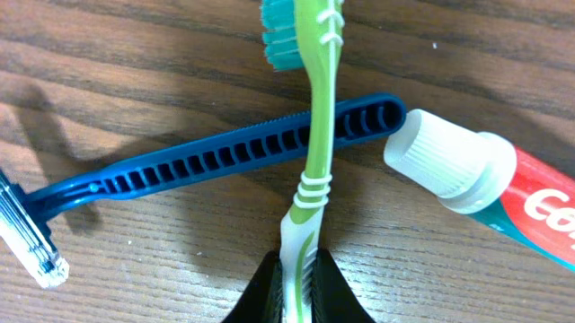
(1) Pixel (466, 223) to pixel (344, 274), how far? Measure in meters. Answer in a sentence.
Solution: The actual distance between pixel (466, 223) and pixel (344, 274) is close to 0.042 m.
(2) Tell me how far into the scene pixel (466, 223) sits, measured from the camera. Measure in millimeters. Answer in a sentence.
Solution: Pixel (466, 223) is at a depth of 91 mm.
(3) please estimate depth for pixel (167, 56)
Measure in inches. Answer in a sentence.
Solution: The depth of pixel (167, 56) is 3.2 in.
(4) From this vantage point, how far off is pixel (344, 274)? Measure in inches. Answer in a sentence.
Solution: Pixel (344, 274) has a depth from the camera of 3.8 in.
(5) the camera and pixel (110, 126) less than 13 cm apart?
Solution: yes
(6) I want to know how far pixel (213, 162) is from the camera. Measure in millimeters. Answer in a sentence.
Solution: From where the picture was taken, pixel (213, 162) is about 80 mm away.
